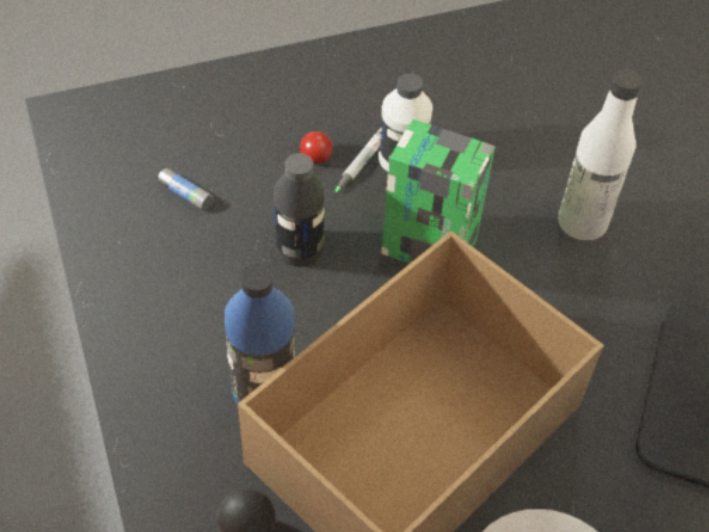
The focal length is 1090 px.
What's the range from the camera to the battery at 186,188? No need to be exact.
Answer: Depth: 1.3 metres.
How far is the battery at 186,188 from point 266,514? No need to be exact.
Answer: Somewhere around 0.4 metres.
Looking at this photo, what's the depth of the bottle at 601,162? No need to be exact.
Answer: The depth is 1.2 metres.
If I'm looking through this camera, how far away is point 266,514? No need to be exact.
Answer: Point 266,514 sits about 1.0 metres away.
